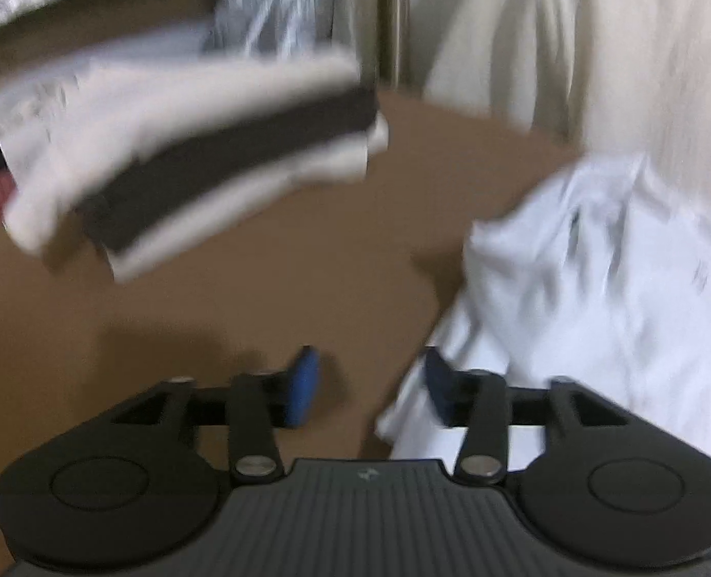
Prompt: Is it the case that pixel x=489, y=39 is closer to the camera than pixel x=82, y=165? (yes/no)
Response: No.

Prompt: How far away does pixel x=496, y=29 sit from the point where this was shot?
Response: 61.7 cm.

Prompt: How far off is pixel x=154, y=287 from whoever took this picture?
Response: 29.6 cm.

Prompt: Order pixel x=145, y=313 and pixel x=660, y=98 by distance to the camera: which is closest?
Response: Pixel x=145, y=313.

